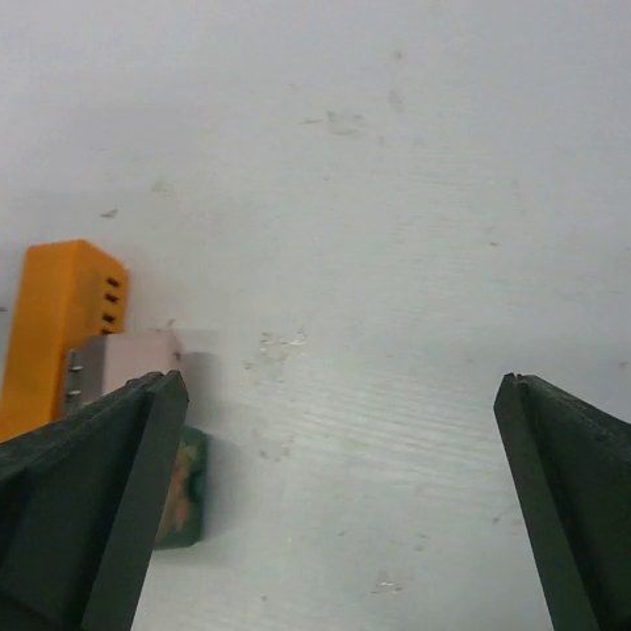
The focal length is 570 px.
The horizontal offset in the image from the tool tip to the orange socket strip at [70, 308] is 5.5in to the left.
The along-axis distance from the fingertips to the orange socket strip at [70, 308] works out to 4.2in.
